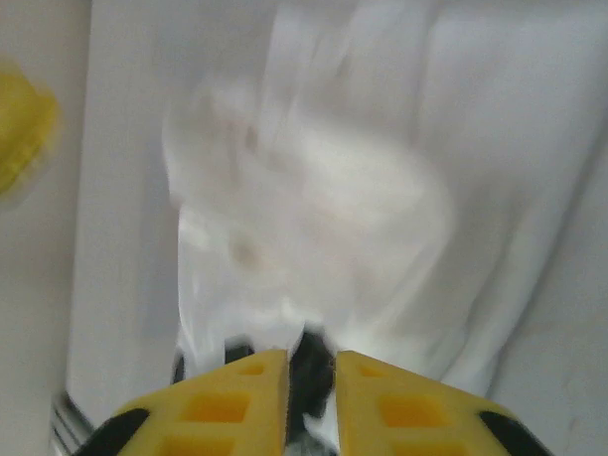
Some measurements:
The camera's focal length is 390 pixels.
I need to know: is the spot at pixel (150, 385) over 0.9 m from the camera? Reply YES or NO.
NO

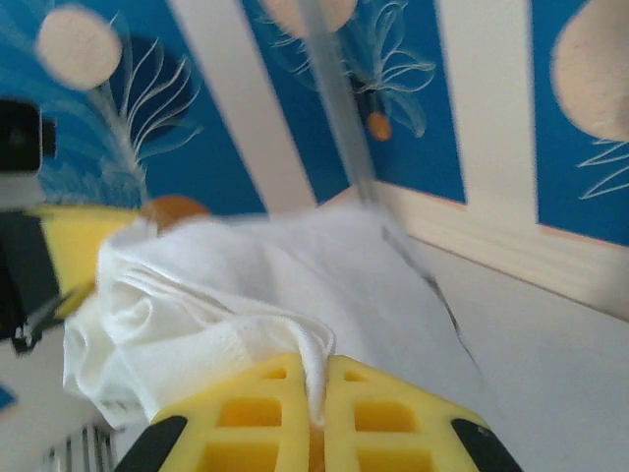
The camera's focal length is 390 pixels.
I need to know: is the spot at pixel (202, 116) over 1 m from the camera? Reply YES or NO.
NO

